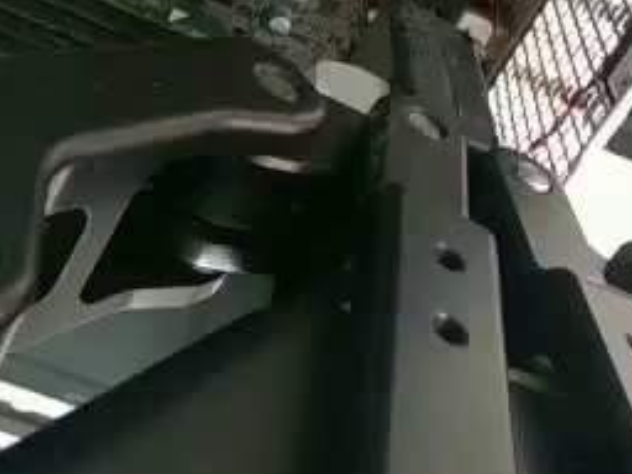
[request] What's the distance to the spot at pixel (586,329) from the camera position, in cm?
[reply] approximately 9.7 cm
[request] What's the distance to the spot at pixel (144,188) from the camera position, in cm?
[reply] approximately 11.0 cm
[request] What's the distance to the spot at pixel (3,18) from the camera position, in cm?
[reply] approximately 37.1 cm
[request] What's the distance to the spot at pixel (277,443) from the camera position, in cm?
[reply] approximately 7.8 cm
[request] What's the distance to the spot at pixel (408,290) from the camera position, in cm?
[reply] approximately 8.8 cm
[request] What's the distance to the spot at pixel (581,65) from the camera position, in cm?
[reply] approximately 26.1 cm
